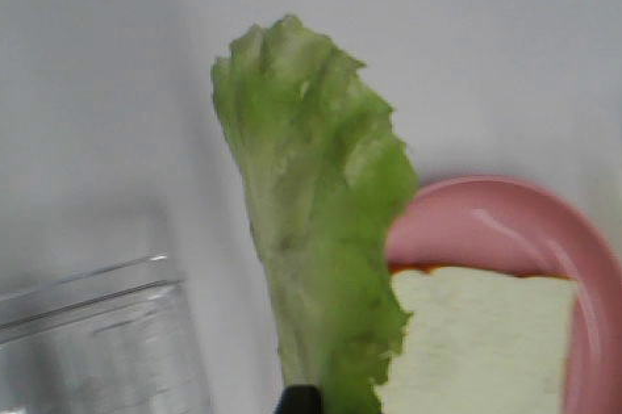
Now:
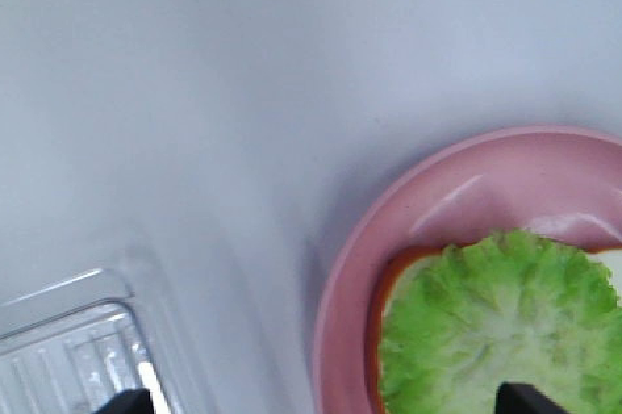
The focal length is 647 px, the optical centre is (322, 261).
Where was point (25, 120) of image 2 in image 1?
[75, 123]
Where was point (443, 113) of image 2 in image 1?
[414, 160]
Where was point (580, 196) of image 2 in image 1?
[511, 235]
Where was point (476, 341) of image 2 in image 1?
[439, 339]
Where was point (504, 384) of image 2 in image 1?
on the gripper
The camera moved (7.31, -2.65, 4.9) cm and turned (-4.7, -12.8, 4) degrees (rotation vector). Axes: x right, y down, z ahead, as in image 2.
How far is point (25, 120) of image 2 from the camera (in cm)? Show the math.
Match in image 1: (75, 123)
Lens distortion: small
Corrected for the turn = (75, 123) rotated by (4.7, 12.8, -4) degrees = (217, 88)
Parallax in x = 217 - 25 = 192 px
Pixels from centre = 217 - 322 = -105 px
Depth = (focal length × move right - pixels from centre × move ahead) / parallax = (647 × 7.31 - (-105) × 4.9) / 192 = (4729.57 - (-514.5)) / 192 = 5244.07 / 192 = 27.3 cm
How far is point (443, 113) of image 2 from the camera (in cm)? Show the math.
Match in image 1: (414, 160)
Lens distortion: small
Corrected for the turn = (414, 160) rotated by (4.7, 12.8, -4) degrees = (562, 85)
Parallax in x = 562 - 443 = 119 px
Pixels from centre = 562 - 322 = 240 px
Depth = (focal length × move right - pixels from centre × move ahead) / parallax = (647 × 7.31 - 240 × 4.9) / 119 = (4729.57 - 1176) / 119 = 3553.57 / 119 = 29.9 cm
